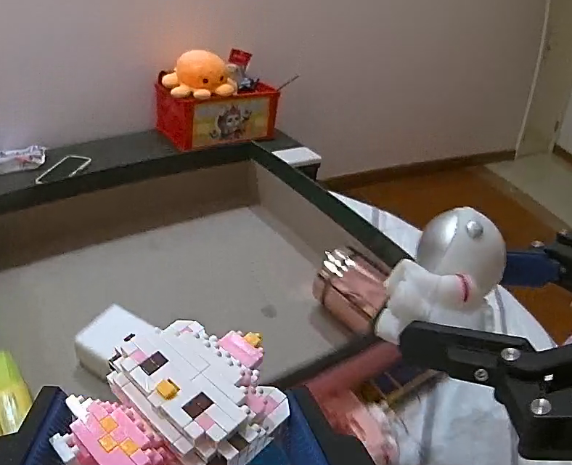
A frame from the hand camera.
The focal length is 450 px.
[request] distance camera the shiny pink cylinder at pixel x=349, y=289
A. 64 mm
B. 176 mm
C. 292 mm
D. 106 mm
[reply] C. 292 mm
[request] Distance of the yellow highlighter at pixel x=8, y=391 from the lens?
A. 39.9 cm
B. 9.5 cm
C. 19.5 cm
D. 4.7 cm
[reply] C. 19.5 cm
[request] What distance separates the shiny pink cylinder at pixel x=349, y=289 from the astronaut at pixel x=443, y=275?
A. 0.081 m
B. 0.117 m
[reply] B. 0.117 m
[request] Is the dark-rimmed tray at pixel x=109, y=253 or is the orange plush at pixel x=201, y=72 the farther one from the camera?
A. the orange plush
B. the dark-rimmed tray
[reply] A. the orange plush
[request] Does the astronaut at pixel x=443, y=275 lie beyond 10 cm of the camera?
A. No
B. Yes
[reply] B. Yes
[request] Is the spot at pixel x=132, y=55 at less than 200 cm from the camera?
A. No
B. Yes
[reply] B. Yes
